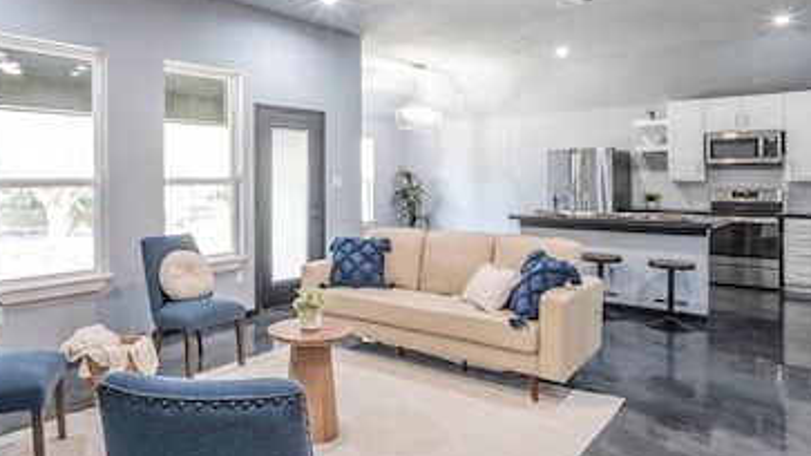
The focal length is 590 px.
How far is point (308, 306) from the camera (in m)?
3.156
